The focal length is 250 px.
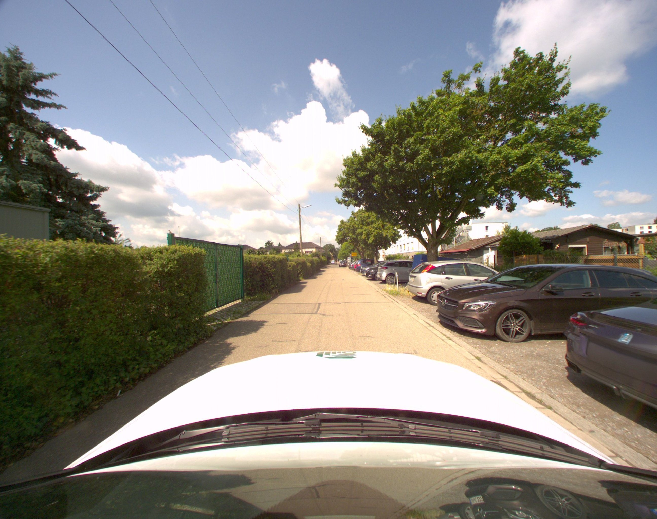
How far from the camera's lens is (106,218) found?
15167 mm

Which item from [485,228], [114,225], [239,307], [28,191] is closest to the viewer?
[239,307]

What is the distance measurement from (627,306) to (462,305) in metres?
2.31

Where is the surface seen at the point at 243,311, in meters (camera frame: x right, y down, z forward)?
(-2.71, 1.58, 7.45)

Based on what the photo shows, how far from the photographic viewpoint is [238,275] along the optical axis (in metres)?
9.32

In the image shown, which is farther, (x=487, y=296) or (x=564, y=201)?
(x=564, y=201)

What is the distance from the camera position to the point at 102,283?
2932 millimetres

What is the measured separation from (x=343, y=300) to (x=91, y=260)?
729 cm

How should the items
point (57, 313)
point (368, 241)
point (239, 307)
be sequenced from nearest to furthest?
point (57, 313) < point (239, 307) < point (368, 241)

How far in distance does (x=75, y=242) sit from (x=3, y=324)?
4.71ft

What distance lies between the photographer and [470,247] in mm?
20473

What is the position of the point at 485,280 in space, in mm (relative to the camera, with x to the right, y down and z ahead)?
(3758, 554, 6069)

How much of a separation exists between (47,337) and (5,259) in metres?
0.77

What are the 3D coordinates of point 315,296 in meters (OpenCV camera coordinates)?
(-0.75, 1.61, 10.39)

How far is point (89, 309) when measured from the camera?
2.74 metres

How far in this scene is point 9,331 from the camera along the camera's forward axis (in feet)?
6.60

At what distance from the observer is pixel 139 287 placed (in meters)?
3.51

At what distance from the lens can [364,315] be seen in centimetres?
671

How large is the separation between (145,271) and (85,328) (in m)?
1.10

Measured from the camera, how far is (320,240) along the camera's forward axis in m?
63.0

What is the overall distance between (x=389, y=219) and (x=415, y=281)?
346cm

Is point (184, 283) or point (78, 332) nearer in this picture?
point (78, 332)

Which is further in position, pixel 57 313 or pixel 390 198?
pixel 390 198
